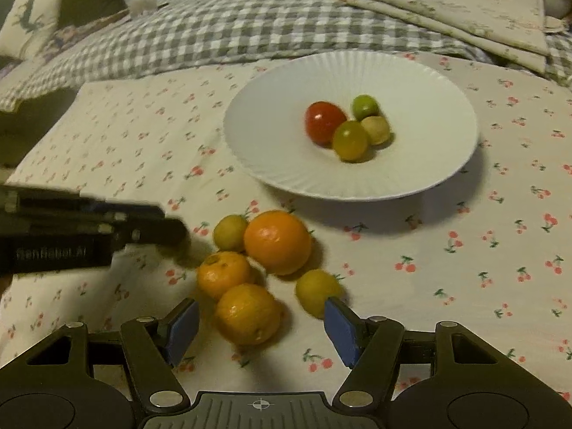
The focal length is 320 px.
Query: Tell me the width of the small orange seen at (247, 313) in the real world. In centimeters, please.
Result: roughly 3.7 cm
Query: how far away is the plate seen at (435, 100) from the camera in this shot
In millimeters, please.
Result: roughly 244 mm
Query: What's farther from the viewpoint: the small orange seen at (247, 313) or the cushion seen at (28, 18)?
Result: the cushion
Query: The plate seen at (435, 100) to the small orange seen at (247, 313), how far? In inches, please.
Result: roughly 9.4 in
